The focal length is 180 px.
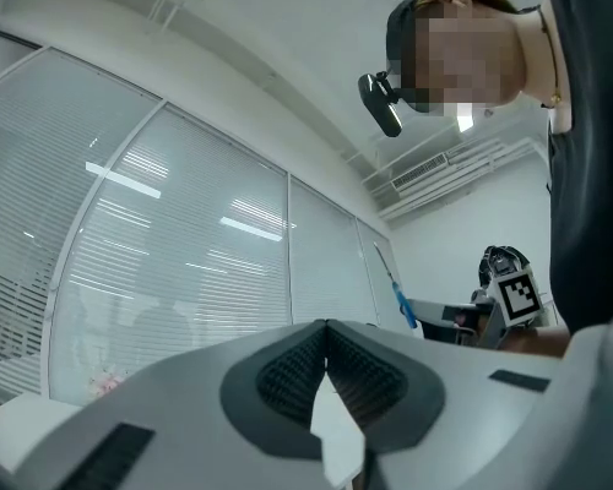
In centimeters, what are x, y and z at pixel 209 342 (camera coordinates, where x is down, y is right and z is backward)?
(42.0, -41.7, -71.3)

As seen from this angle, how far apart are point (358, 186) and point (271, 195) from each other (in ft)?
6.00

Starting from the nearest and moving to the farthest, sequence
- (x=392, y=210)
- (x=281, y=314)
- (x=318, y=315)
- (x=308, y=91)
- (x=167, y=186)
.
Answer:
(x=167, y=186), (x=281, y=314), (x=318, y=315), (x=308, y=91), (x=392, y=210)

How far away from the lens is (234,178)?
110.1 centimetres

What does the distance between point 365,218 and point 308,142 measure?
1.25 metres

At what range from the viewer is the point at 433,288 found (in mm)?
2357

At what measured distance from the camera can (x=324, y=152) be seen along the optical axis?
2.19 m

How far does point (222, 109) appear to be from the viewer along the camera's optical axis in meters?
1.11

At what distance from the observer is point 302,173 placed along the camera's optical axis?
1.63 meters

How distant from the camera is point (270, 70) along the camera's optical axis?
1421 millimetres

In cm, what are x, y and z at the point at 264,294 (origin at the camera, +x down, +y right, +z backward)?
(27.3, -23.1, -99.8)

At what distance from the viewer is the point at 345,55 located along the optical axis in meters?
1.27

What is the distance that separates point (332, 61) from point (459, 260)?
3.01 m

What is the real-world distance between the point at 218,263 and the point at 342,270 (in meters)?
1.06

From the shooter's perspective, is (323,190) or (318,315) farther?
(323,190)

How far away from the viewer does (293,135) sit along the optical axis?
1751mm

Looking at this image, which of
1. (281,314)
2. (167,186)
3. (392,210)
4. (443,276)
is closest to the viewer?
(167,186)

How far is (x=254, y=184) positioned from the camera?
1.21m

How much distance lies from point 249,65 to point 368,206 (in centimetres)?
240.8

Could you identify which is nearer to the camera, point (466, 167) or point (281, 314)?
point (281, 314)

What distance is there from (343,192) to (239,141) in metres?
1.39

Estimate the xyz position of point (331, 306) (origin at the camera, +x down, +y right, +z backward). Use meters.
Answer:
(0.462, 0.181, -1.339)

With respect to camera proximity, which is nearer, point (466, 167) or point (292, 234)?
point (292, 234)
